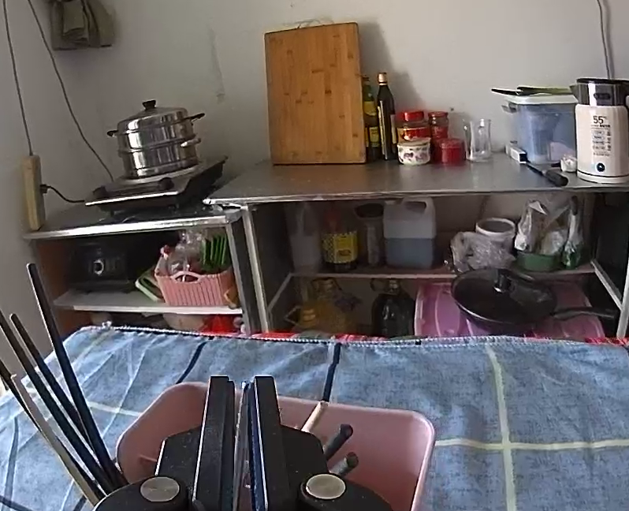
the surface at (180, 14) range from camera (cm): 149
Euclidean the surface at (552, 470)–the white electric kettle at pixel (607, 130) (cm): 91
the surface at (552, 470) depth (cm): 33
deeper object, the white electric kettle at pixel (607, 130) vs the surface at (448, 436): white electric kettle at pixel (607, 130)
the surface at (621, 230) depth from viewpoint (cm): 119
